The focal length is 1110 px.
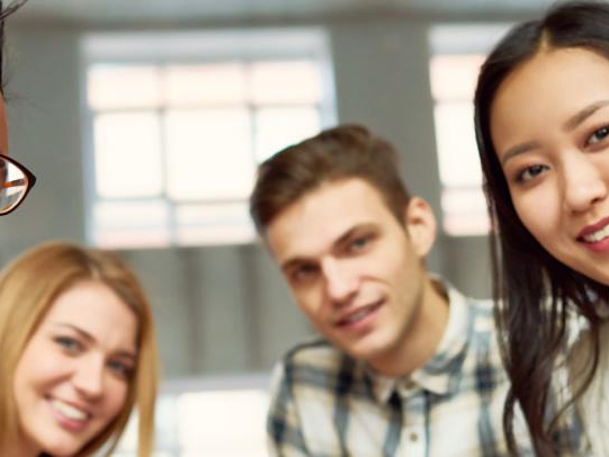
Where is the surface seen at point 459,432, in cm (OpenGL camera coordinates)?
(32, -42, -229)

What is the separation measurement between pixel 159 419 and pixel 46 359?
16.0ft

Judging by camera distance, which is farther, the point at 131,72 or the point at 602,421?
the point at 131,72

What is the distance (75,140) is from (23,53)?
665mm

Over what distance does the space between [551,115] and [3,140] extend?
67cm

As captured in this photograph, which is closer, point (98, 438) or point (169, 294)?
point (98, 438)

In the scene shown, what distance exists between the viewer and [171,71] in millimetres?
7840

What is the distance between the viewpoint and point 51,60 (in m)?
7.51

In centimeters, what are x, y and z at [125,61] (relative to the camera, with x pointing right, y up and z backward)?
(-126, 118, -781)

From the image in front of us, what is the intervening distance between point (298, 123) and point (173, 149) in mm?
903

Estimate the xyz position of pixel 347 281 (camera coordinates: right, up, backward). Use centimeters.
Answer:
(9, -11, -225)

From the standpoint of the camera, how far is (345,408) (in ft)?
8.09

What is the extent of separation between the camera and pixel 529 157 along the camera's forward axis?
142 centimetres

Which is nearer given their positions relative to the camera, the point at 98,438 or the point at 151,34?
the point at 98,438

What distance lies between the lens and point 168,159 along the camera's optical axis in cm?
780

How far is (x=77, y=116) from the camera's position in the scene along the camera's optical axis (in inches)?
292

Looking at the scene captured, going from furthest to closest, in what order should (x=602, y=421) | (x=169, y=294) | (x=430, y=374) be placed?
1. (x=169, y=294)
2. (x=430, y=374)
3. (x=602, y=421)

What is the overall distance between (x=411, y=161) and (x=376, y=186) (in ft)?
16.8

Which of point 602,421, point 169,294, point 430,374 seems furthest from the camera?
point 169,294

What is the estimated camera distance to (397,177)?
2590mm

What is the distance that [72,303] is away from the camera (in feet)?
8.04

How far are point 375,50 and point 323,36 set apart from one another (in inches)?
14.8

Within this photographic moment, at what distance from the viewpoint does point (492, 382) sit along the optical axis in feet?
7.63
